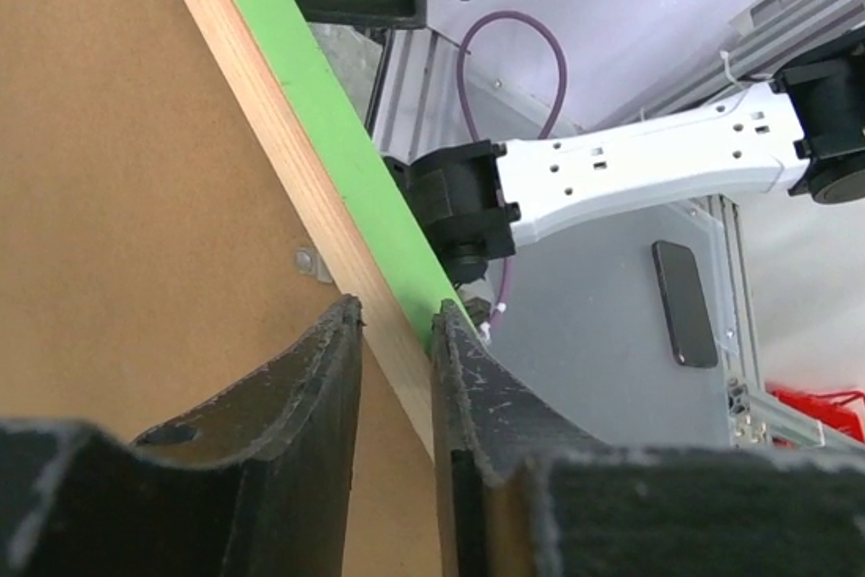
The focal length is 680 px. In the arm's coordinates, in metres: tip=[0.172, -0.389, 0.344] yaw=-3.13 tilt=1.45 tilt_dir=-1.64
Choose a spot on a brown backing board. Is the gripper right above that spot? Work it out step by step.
Brown backing board: pixel (98, 230)
Spot straight below the gripper: (394, 311)
Offset right in the picture ≈ -0.054 m
Offset up in the picture ≈ 0.056 m
Picture right, in the arm's axes = (cos(yaw), sin(yaw)) = (cos(-3.13), sin(-3.13)) = (-1.000, -0.012)
Picture up, in the arm's axes = (-sin(yaw), cos(yaw)) = (0.012, -1.000)
Move = offset right · picture right + offset up · picture up = -0.054 · (-1.000, -0.012) + 0.056 · (0.012, -1.000) = (0.055, -0.055) m
Target = tip + move = (0.172, -0.389) + (0.055, -0.055) = (0.227, -0.444) m
Length of the move = √(0.055² + (-0.055)²) = 0.078 m
Lined up (within 0.02 m)? 0.078 ≥ 0.02, so no
